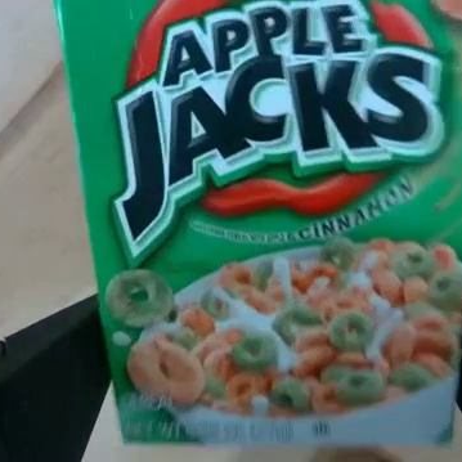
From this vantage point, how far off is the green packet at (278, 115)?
2.8 inches.
